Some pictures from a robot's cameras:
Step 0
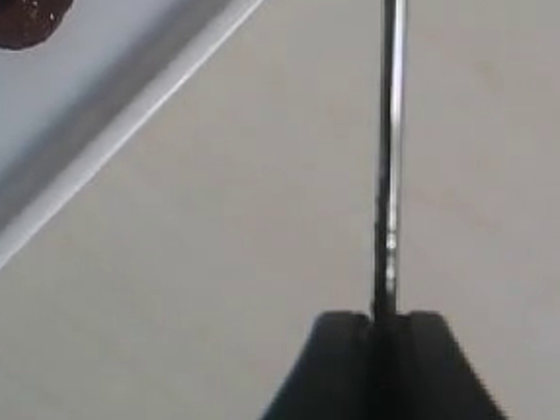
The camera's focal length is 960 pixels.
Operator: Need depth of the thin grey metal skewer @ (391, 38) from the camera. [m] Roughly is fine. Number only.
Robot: 0.27
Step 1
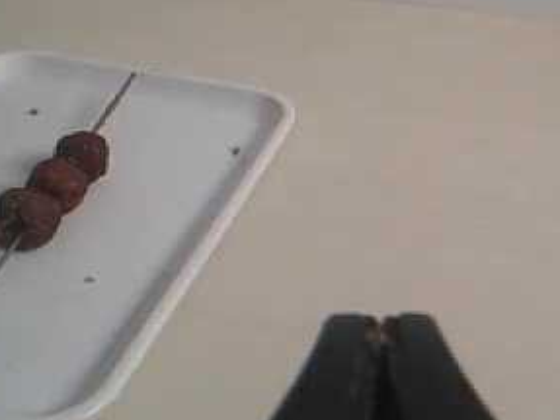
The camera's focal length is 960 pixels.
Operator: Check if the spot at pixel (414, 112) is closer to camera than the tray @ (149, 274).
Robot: no
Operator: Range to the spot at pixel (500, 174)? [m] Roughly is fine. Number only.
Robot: 0.49
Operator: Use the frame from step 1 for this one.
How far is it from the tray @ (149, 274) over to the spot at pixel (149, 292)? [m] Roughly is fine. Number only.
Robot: 0.01
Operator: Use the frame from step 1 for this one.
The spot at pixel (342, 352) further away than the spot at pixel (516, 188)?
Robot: no
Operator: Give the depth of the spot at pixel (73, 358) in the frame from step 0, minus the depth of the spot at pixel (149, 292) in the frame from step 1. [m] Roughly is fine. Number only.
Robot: -0.14
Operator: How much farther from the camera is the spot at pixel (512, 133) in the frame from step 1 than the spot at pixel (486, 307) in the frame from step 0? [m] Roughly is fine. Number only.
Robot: 0.25
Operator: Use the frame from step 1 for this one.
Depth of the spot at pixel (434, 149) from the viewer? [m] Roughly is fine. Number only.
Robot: 0.51
